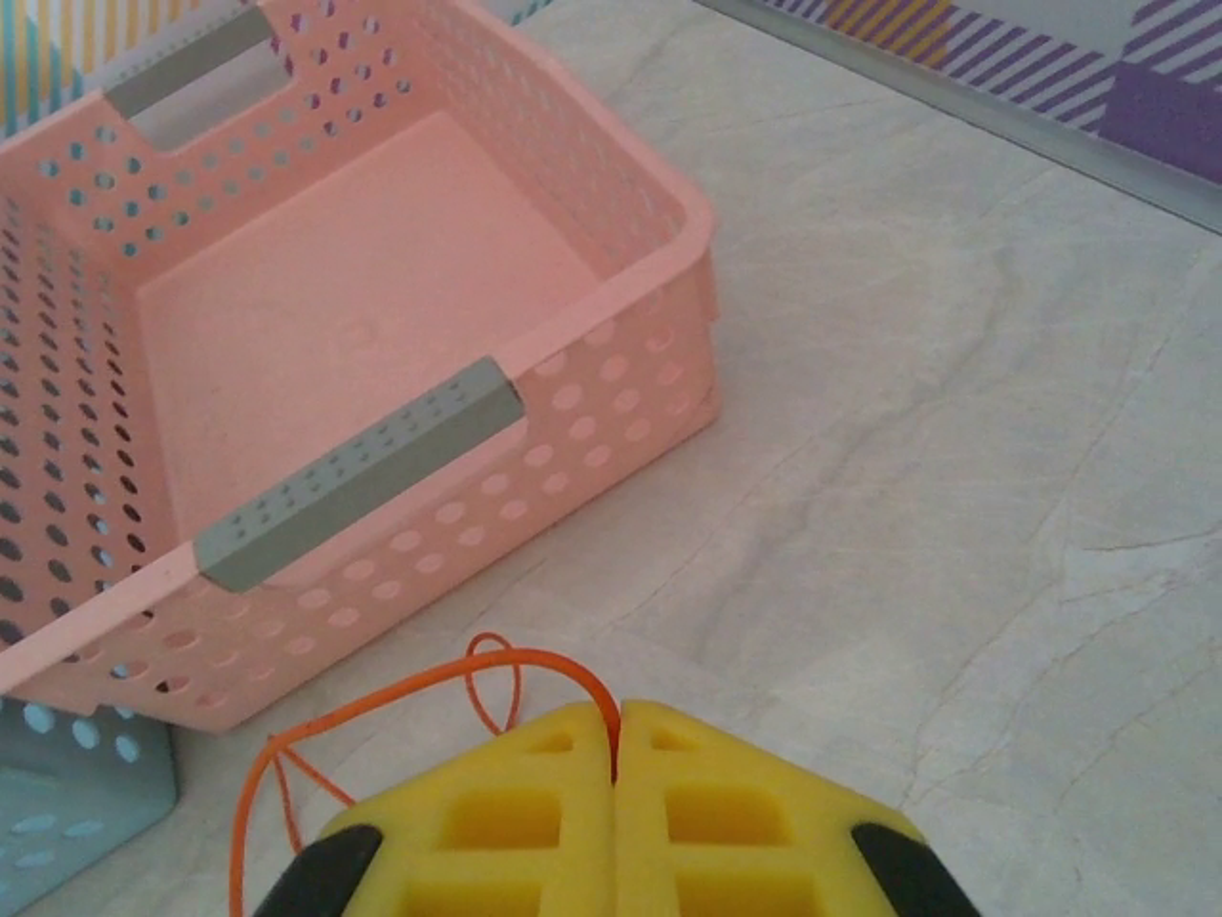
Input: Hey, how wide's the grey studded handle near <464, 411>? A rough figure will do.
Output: Measured across, the grey studded handle near <464, 411> comes to 16 mm.
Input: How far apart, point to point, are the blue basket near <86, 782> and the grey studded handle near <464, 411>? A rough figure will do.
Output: A straight line from the blue basket near <86, 782> to the grey studded handle near <464, 411> would be 144 mm long.
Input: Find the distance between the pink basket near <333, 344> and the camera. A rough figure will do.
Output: The depth of the pink basket near <333, 344> is 320 mm.
